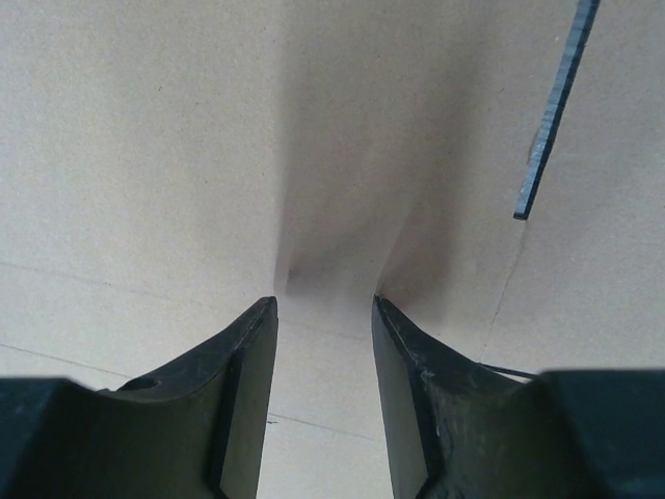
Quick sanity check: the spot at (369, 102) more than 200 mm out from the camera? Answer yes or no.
No.
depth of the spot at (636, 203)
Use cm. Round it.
11 cm.
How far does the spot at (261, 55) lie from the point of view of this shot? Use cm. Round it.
12 cm.
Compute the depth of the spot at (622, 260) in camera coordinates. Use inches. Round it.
5 in.
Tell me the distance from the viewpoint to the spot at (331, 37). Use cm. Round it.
11 cm.
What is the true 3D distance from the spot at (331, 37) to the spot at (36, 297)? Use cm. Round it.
19 cm.
